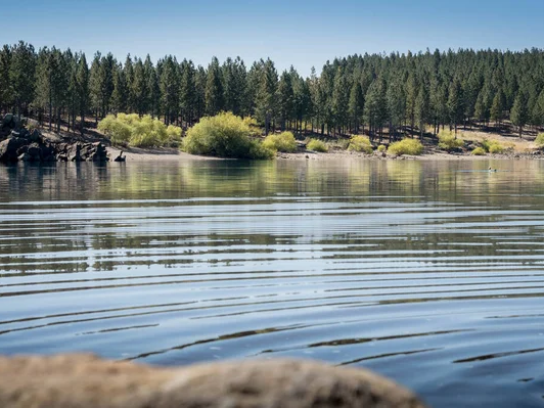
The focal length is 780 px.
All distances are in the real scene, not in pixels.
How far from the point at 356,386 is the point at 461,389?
4632 mm

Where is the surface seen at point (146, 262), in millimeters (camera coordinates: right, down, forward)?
(-2386, 1110, 14782)

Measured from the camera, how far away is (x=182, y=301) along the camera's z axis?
35.9 ft

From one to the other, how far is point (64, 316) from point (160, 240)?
27.9 feet

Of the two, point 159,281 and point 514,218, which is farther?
point 514,218

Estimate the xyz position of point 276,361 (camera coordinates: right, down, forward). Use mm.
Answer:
(15, 528, 2598)

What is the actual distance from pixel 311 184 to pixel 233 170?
79.3 feet

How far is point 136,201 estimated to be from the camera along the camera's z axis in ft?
103

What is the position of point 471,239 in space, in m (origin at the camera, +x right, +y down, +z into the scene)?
(4.79, 0.86, 18.55)

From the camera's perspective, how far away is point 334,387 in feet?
8.17

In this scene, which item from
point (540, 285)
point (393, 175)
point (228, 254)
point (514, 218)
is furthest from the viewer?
point (393, 175)

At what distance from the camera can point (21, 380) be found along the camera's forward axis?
8.08 ft

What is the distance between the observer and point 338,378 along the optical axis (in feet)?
8.31

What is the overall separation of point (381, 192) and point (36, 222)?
20021 millimetres

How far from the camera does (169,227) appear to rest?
2144cm

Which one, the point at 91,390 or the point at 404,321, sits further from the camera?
the point at 404,321

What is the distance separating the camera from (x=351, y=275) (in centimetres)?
1316

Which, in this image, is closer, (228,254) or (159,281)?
(159,281)

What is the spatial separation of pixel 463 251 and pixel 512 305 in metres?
5.79

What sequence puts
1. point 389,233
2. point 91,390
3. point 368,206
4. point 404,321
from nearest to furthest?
1. point 91,390
2. point 404,321
3. point 389,233
4. point 368,206

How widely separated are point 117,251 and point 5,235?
4289 mm

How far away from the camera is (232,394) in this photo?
7.96ft

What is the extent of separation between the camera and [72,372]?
8.52 feet
